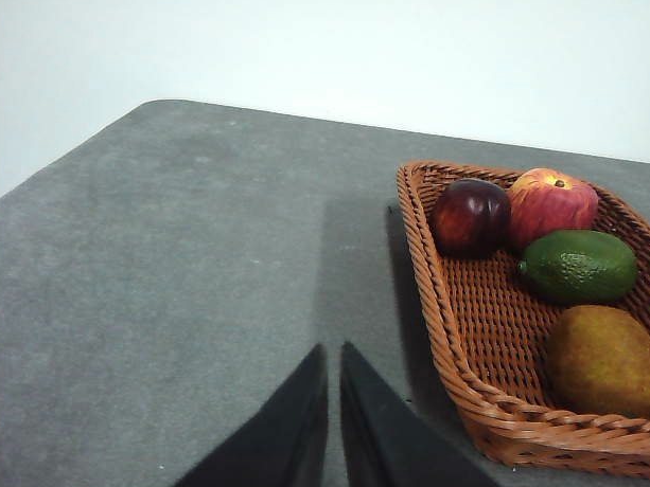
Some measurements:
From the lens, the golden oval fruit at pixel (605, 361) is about 24.4 cm away.
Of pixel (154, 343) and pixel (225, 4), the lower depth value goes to pixel (154, 343).
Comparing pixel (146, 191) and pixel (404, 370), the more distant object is pixel (146, 191).
